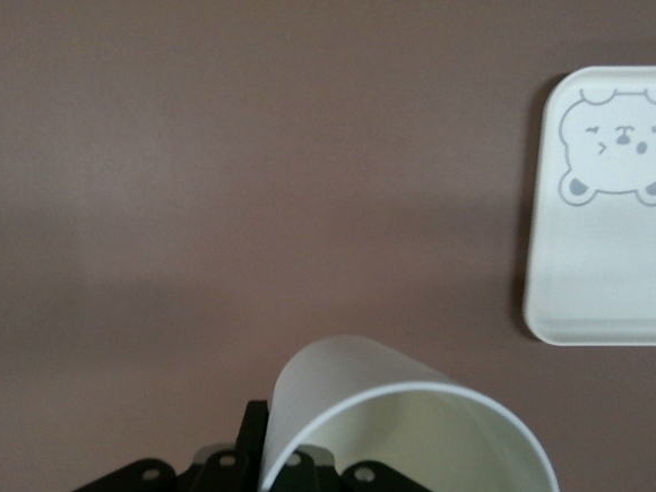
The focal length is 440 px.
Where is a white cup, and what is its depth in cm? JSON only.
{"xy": [355, 398], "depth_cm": 10.9}
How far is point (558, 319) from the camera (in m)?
0.37
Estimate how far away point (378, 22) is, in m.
0.34
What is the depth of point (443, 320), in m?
0.38
